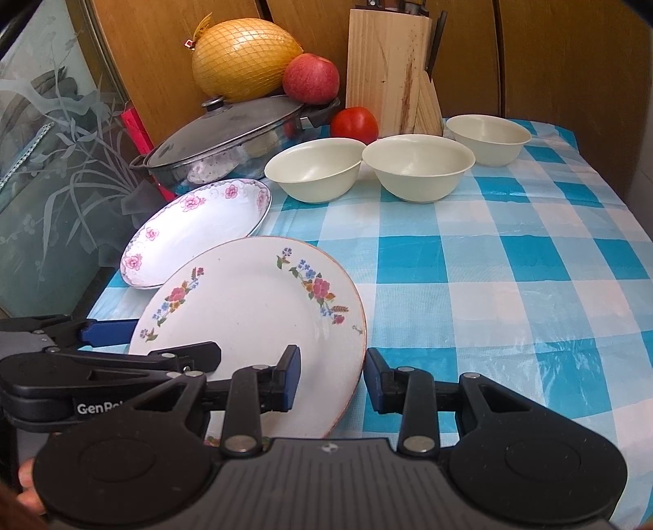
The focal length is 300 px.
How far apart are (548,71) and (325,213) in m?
0.488

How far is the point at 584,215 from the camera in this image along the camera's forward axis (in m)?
0.240

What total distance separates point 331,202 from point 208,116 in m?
0.252

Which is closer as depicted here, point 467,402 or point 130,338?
point 467,402

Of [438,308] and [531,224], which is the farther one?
[531,224]

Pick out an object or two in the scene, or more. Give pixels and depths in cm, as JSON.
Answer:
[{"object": "checked tablecloth", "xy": [510, 265], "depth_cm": 21.9}]

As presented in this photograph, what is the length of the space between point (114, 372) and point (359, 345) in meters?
0.113

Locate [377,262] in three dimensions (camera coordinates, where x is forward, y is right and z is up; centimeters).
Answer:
(25.1, 4.0, 1.8)

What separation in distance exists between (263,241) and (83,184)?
715 millimetres

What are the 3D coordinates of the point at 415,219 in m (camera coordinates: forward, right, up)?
(0.281, 0.082, 0.061)

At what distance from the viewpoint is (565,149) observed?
348 millimetres

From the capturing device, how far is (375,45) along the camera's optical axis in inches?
12.80

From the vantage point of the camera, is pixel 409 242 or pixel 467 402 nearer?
pixel 467 402

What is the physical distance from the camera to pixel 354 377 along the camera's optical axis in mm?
137

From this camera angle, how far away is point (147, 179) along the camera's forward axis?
0.767 metres

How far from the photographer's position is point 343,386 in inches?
5.39

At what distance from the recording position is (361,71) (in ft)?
1.197

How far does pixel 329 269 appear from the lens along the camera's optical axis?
0.182m
